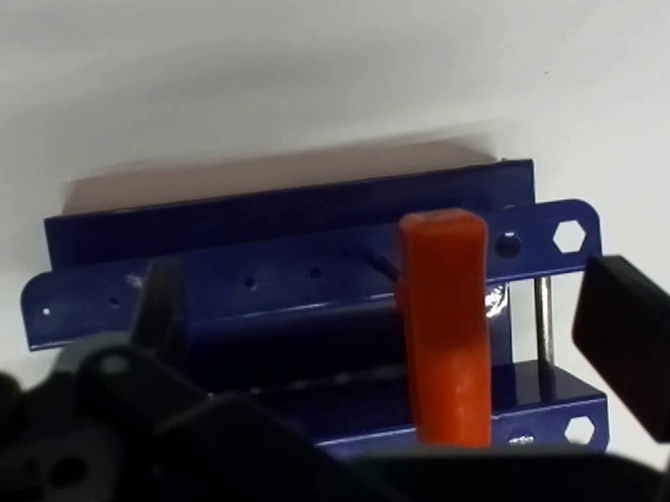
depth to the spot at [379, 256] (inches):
10
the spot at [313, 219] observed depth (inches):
11
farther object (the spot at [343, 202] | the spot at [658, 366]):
spot at [343, 202]
